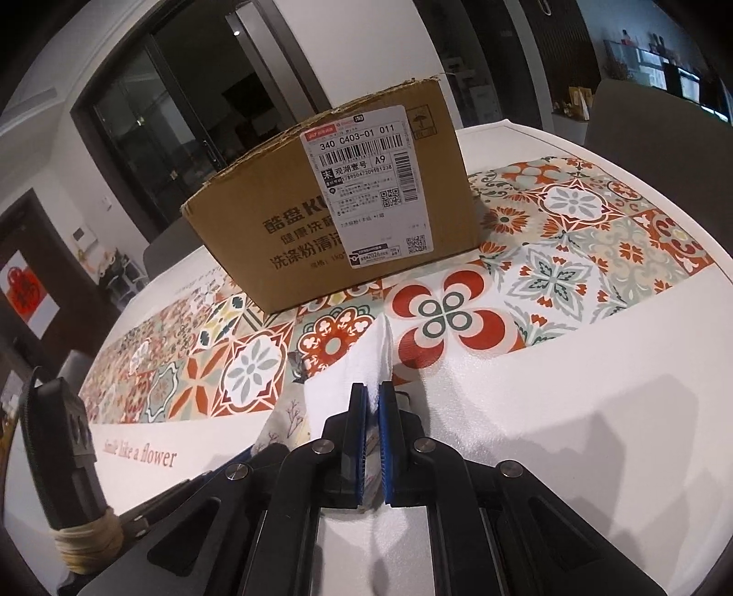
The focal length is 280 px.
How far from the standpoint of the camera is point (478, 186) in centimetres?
31.6

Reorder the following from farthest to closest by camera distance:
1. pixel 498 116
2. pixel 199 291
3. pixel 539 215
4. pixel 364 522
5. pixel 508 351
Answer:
pixel 498 116, pixel 199 291, pixel 539 215, pixel 508 351, pixel 364 522

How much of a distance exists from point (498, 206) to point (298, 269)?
0.722 feet

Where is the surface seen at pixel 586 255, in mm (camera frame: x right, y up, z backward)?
(179, 51, -181)

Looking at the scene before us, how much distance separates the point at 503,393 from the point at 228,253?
0.795ft

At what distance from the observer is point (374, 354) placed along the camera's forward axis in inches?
6.03

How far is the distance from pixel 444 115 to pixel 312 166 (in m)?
0.100

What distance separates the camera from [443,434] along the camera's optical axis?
145 millimetres

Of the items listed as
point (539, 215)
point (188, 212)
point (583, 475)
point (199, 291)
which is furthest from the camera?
point (199, 291)

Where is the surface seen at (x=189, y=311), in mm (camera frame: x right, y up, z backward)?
(-314, 7, -418)

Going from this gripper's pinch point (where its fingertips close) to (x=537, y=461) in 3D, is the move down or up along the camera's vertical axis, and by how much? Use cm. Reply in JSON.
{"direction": "down", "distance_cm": 3.8}

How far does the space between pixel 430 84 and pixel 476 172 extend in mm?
244

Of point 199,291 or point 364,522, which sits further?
point 199,291

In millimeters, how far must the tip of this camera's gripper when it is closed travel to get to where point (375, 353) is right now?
30

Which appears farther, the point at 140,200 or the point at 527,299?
the point at 140,200

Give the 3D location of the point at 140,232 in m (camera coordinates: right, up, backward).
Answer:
(-1.650, 0.598, -1.459)

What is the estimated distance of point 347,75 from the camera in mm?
975

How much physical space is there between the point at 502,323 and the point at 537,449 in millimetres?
89

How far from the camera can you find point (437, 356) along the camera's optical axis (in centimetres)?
18.2

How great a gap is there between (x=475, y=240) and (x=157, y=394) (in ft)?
1.388

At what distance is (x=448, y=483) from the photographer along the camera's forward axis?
0.203 ft

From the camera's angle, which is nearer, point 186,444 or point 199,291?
point 186,444

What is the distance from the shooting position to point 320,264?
0.800 feet

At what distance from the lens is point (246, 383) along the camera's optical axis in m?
0.237

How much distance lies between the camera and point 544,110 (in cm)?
162.3

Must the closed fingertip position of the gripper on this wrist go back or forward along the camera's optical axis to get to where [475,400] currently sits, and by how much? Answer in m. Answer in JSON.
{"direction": "forward", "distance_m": 0.022}

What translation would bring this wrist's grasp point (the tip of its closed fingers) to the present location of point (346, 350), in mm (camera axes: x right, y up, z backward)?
(-20, 10, -87)
